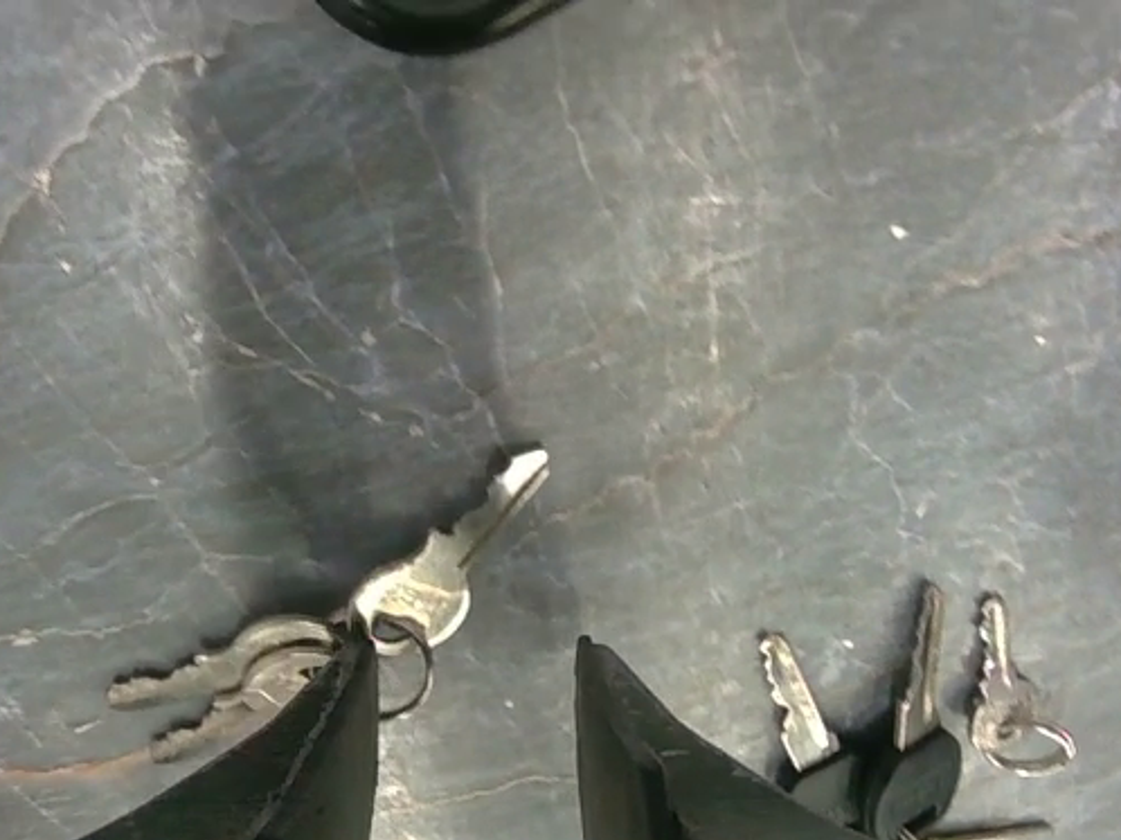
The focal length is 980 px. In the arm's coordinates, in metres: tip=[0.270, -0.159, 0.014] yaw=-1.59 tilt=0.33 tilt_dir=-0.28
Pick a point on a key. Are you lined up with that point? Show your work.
Key: pixel (212, 674)
Where the gripper would land: (474, 637)
Gap right in the image ≈ -0.041 m
Gap up in the image ≈ -0.005 m
Image right, in the arm's axes = (cos(yaw), sin(yaw)) = (cos(-1.59), sin(-1.59)) = (-0.019, -1.000)
Image up, in the arm's axes = (-sin(yaw), cos(yaw)) = (1.000, -0.019)
Move = gap right · image right + gap up · image up = -0.041 · (-0.019, -1.000) + (-0.005) · (1.000, -0.019) = (-0.004, 0.041) m
Goal = tip + move = (0.270, -0.159) + (-0.004, 0.041) = (0.266, -0.118) m
Distance to move = √((-0.004)² + 0.041²) = 0.041 m
Lined up (within 0.02 m)? 0.041 ≥ 0.02, so no
